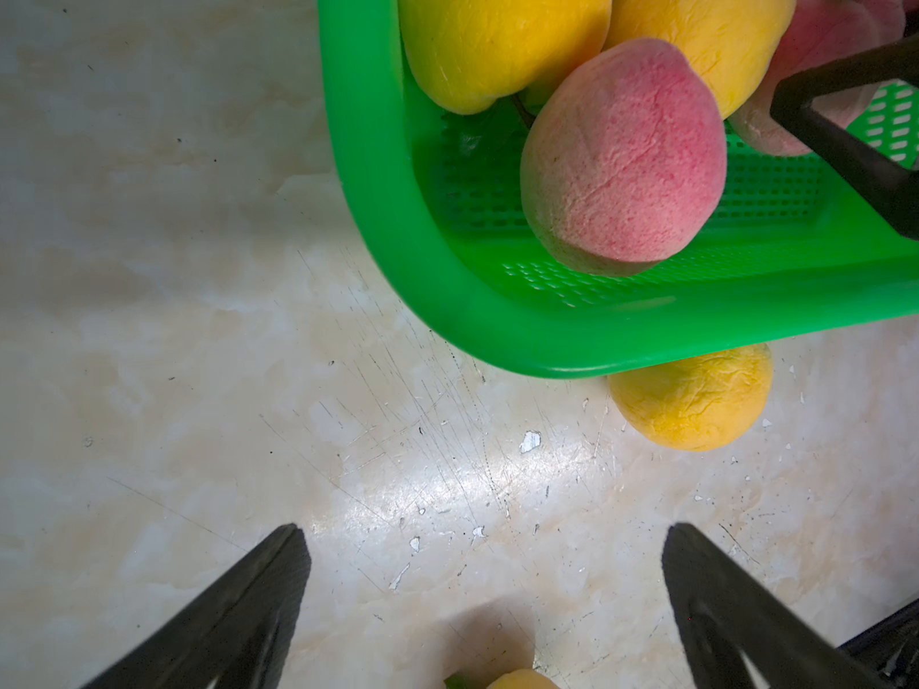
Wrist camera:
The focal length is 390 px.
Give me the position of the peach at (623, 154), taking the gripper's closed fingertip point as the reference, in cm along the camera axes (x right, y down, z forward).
4.3, -10.1, 2.0
